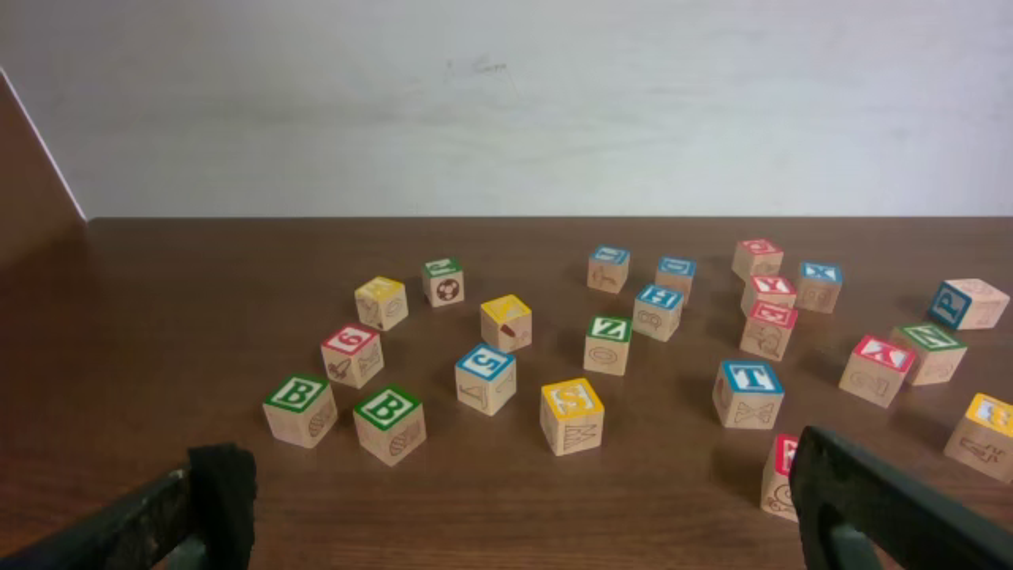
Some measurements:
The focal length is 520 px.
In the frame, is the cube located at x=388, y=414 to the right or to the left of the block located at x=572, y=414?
left
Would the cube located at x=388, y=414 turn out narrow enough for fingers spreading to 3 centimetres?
no
